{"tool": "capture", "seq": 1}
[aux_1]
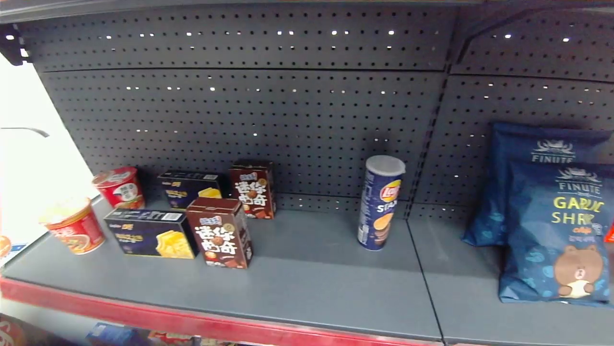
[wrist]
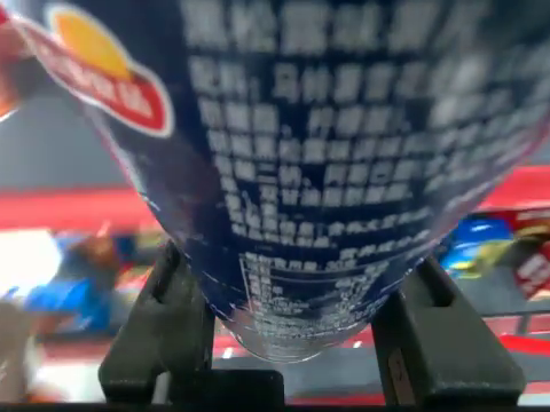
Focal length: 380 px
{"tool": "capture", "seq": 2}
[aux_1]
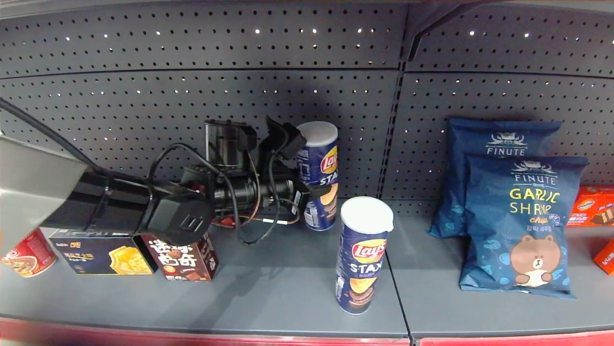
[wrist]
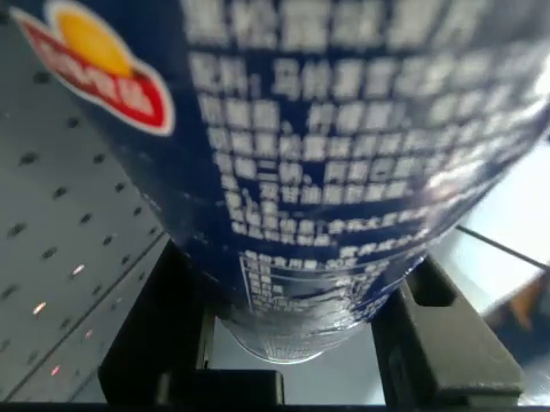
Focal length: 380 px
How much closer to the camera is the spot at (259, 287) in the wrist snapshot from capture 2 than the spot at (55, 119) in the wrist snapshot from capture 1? 30.2 centimetres
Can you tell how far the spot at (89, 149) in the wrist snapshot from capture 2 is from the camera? 18.1 centimetres
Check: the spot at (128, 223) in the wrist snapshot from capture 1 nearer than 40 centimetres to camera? Yes
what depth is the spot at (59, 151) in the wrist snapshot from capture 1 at 34.0 centimetres
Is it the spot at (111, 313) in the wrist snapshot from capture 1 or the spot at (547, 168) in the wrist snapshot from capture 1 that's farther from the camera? The spot at (111, 313) in the wrist snapshot from capture 1
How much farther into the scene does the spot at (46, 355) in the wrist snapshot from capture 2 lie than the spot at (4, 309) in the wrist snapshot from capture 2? 3.4 centimetres
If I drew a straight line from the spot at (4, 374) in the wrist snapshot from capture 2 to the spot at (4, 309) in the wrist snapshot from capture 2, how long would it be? 4.3 centimetres
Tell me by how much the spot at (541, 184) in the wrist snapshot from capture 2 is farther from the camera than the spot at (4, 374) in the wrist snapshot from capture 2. 13.7 centimetres
